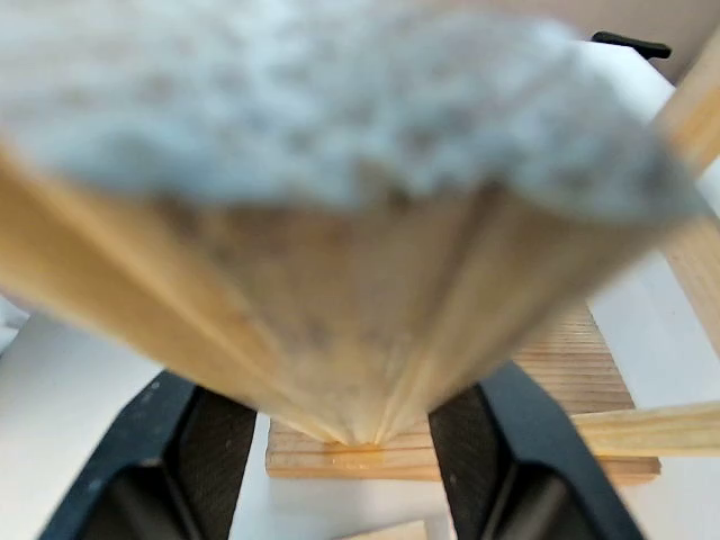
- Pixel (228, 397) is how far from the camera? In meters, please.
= 0.070
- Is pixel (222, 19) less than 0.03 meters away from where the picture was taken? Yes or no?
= no
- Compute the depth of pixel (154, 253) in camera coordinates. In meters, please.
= 0.039
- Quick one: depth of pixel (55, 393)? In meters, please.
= 0.229
